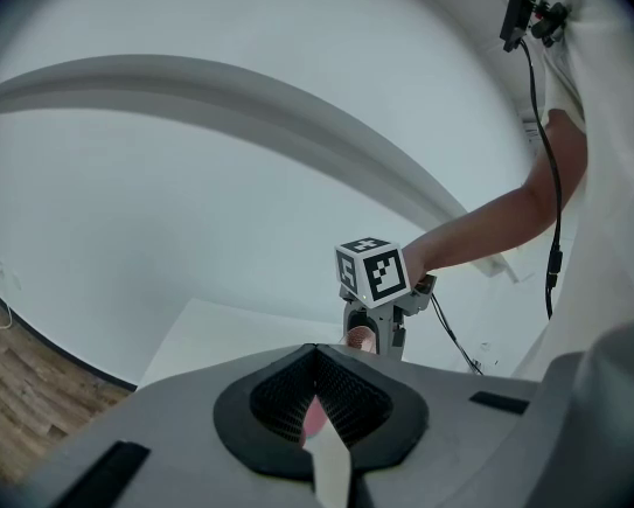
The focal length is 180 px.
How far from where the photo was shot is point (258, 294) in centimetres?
66.1

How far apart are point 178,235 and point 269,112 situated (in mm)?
557

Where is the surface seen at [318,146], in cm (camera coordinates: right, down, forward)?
(0.5, -41.7, 62.9)

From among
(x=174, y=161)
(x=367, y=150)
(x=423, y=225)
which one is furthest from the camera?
(x=423, y=225)

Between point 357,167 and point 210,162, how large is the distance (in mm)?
567

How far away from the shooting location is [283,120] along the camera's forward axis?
57.0 cm

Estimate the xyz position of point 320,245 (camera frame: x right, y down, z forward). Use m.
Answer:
(0.014, -0.033, 0.705)

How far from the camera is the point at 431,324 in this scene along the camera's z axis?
1.073 m

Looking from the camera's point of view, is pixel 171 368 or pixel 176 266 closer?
pixel 171 368

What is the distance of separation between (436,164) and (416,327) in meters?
0.958

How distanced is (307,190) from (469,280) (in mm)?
1468

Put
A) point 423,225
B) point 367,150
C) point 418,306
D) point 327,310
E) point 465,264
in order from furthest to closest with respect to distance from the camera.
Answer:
1. point 465,264
2. point 423,225
3. point 327,310
4. point 367,150
5. point 418,306

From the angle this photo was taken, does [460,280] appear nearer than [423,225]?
No

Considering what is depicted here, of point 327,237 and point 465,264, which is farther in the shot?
point 465,264

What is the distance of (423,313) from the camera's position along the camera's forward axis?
101.0 cm

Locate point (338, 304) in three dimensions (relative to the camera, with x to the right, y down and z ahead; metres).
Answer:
(0.096, 0.228, 0.781)

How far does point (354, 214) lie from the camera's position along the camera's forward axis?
0.727 m

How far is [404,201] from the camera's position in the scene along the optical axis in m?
0.800

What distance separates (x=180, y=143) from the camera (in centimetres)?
47.7

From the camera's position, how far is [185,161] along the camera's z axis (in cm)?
49.6

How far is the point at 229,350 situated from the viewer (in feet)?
1.259

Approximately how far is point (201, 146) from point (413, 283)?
74.0 cm

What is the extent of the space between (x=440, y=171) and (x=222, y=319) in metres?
1.019
